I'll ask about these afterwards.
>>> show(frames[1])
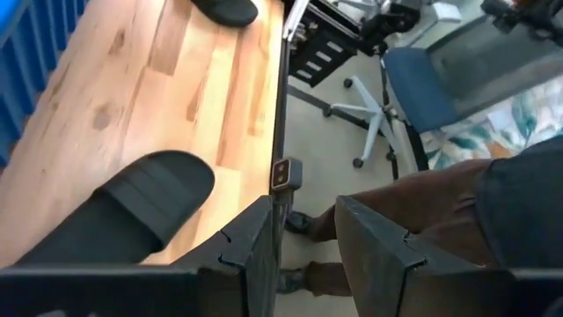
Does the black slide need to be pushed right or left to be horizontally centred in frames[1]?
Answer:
right
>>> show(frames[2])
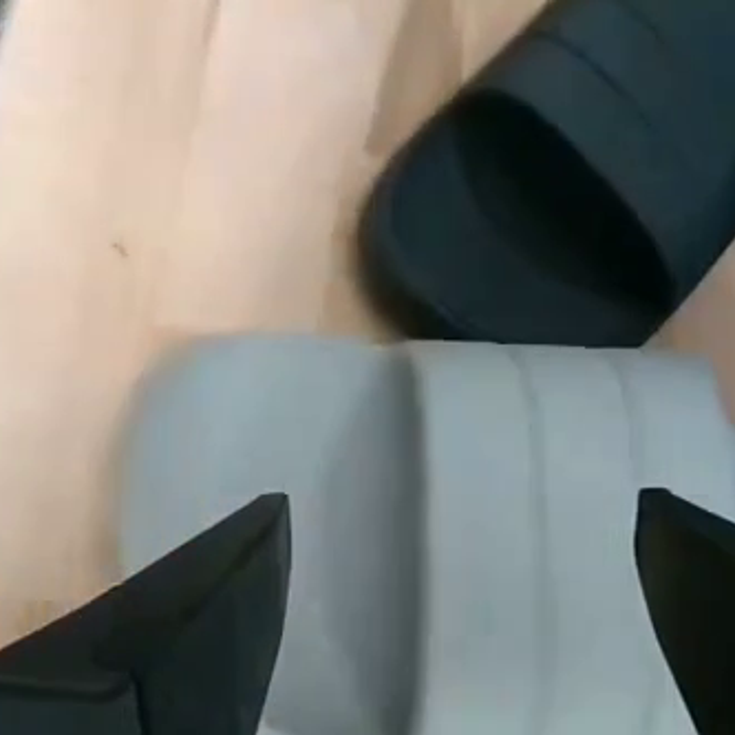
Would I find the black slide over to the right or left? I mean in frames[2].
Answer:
right
